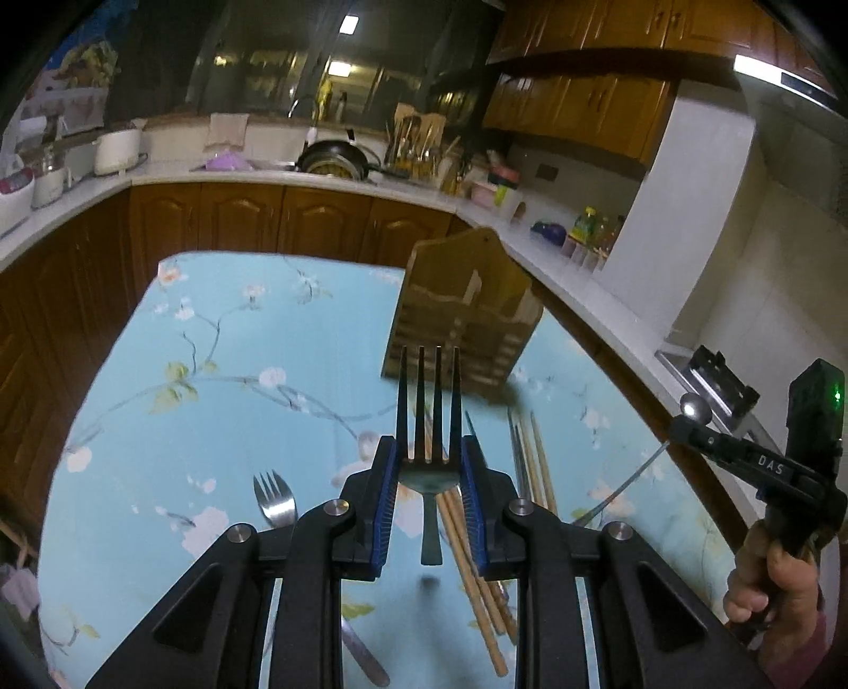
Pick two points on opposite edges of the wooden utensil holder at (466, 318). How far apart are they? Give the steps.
True span ~ 15.2 cm
Opposite edges: (400, 293), (536, 327)
Span in pixels = sqrt((536 - 400)**2 + (327 - 293)**2) = 140 px
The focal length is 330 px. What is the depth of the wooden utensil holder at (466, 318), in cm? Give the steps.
Distance = focal length * true span / span in pixels = 330 * 15.2 / 140 = 35.8 cm
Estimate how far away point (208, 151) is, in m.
1.253
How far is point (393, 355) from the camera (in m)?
0.391
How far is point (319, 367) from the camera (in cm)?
39.7
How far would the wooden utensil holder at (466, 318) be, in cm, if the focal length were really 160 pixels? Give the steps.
Distance = focal length * true span / span in pixels = 160 * 15.2 / 140 = 17.4 cm
